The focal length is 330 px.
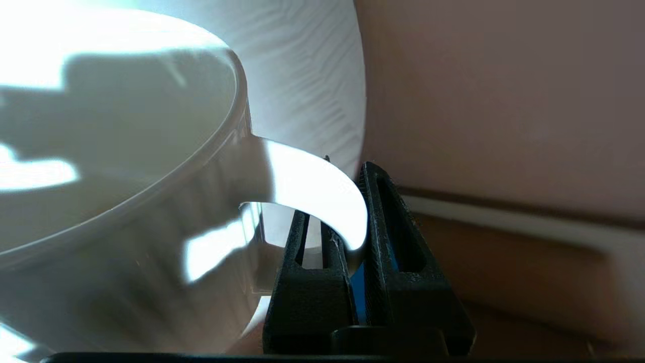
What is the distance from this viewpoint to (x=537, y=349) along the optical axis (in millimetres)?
675

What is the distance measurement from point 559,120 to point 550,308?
457 millimetres

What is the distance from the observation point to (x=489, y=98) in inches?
18.12

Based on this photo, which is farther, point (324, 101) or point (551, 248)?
point (551, 248)

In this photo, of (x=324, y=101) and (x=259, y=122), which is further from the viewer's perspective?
(x=324, y=101)

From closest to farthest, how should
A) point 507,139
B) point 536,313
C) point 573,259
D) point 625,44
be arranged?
1. point 625,44
2. point 507,139
3. point 573,259
4. point 536,313

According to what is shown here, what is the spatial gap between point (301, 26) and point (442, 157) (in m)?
0.363

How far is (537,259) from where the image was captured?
23.58 inches

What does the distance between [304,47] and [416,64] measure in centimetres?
19.3

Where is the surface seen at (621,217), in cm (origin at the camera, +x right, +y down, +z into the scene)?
(45.3, 5.3, 48.0)

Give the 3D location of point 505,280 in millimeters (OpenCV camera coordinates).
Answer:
(398, 212, 693)

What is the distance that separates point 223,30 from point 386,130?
397 mm

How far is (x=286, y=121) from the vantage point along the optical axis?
37.9cm

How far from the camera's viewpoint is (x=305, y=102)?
0.396 m

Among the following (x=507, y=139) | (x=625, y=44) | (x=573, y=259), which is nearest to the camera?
(x=625, y=44)

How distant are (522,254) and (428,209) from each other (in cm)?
19.8

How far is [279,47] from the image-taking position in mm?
371

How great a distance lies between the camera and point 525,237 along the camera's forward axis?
589 millimetres

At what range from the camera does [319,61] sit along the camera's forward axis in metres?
0.409

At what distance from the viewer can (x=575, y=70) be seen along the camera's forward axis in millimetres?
370

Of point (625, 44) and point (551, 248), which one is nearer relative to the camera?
point (625, 44)

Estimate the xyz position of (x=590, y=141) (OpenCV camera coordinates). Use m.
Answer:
(0.356, -0.054, 0.421)

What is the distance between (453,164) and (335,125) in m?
0.291
